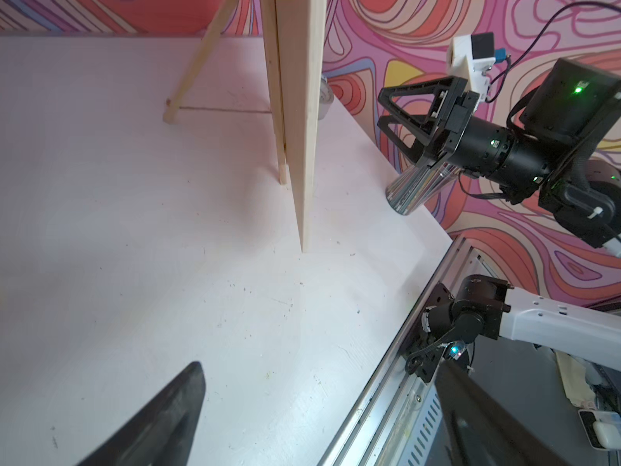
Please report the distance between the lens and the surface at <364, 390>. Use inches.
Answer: 15.4in.
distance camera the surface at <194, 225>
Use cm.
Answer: 39.0cm.
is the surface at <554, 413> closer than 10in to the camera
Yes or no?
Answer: No.
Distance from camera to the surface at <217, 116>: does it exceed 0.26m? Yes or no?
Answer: Yes.
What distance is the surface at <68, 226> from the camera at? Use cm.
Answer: 32.4cm.
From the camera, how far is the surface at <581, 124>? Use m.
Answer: 0.248m.
